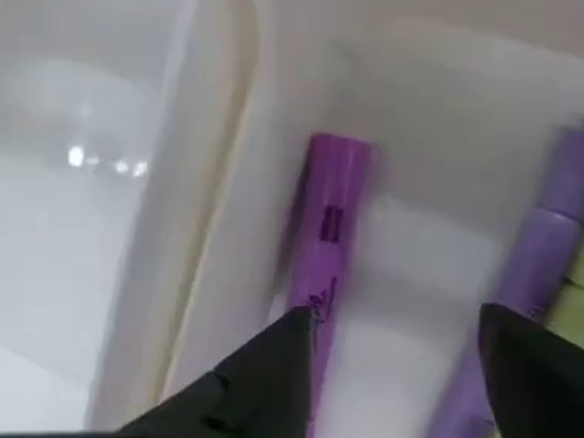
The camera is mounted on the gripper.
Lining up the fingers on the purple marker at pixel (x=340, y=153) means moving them 1.6 cm left and 2.5 cm up.
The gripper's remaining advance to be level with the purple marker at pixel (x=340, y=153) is 5.8 cm.
